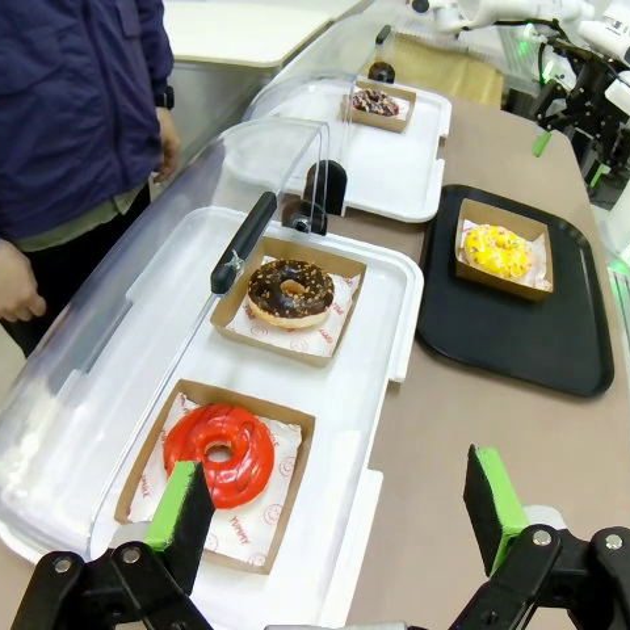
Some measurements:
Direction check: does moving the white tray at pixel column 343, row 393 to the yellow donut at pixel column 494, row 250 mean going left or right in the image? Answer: right
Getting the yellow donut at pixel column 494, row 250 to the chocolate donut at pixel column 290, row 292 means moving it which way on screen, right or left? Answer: left
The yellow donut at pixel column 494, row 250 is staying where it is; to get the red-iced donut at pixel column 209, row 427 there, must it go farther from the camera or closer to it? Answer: farther
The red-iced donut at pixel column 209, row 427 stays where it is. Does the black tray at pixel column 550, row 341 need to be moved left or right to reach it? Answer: left
